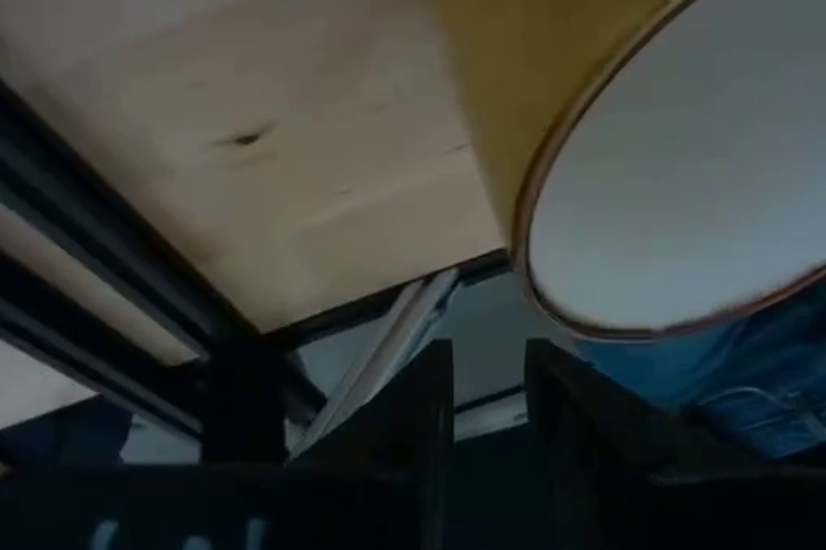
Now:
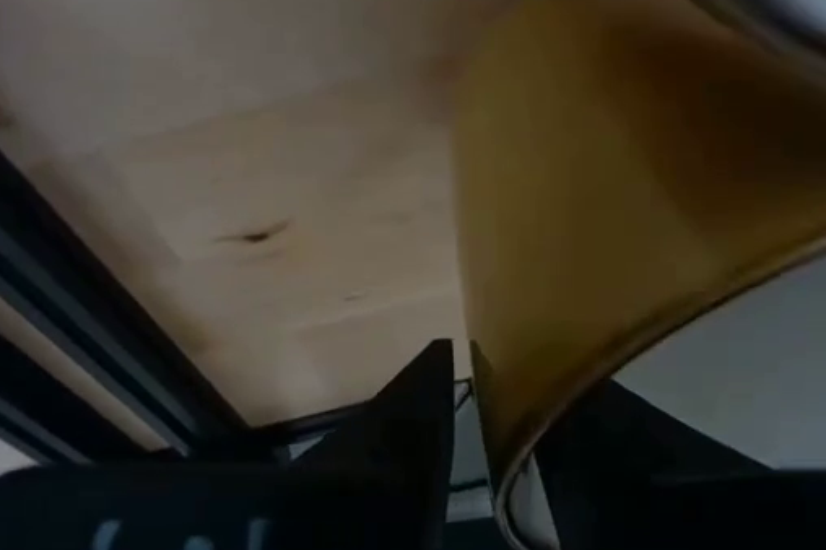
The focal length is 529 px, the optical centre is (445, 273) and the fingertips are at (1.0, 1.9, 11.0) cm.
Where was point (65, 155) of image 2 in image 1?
[55, 76]
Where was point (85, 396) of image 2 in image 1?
[102, 314]
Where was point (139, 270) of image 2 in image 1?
[137, 184]
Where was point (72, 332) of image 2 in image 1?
[83, 242]
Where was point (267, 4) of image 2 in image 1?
out of view
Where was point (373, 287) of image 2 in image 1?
[361, 181]
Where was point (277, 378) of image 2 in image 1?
[280, 283]
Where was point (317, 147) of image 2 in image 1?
[293, 43]
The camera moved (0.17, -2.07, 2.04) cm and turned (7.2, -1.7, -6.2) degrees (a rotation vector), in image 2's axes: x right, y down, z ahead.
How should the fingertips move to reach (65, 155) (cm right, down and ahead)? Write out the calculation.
Match in image 1: (55, 76)
Lens distortion: small
Corrected for the turn = (55, 76) rotated by (-7.2, 1.7, 6.2) degrees = (112, 115)
Shift in x = 112 - 65 = 47 px
Pixels from centre = 112 - 445 = -333 px
Depth = (focal length * move right - pixels from centre * move ahead) / shift = (529 * 0.17 - (-333) * 2.04) / 47 = (89.93 - (-679.32)) / 47 = 769.25 / 47 = 16.4 cm
Right of the camera = (x - centre x) * depth / focal length = (65 - 445) * 16.4 / 529 = -11.8 cm
Down from the camera = (y - centre y) * depth / focal length = (155 - 273) * 16.4 / 529 = -3.7 cm
From the fingertips = (right, down, depth) - fingertips = (-11.8, -3.7, 16.4) - (1.0, 1.9, 11.0) = (-12.8, -5.6, 5.4) cm
If I closed now, would that point be between the fingertips? no
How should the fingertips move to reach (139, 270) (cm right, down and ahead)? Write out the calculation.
Match in image 1: (137, 184)
Lens distortion: small
Corrected for the turn = (137, 184) rotated by (-7.2, 1.7, 6.2) degrees = (170, 221)
Shift in y = 221 - 270 = -49 px
Pixels from centre = 221 - 273 = -52 px
Depth = (focal length * move down - pixels from centre * move ahead) / shift = (529 * (-2.07) - (-52) * 2.04) / (-49) = (-1095.03 - (-106.08)) / (-49) = -988.95 / (-49) = 20.2 cm
Right of the camera: about -11.8 cm
Down from the camera: about -0.1 cm
From the fingertips = (right, down, depth) - fingertips = (-11.8, -0.1, 20.2) - (1.0, 1.9, 11.0) = (-12.8, -2.0, 9.2) cm
If I closed now, would that point be between the fingertips? no
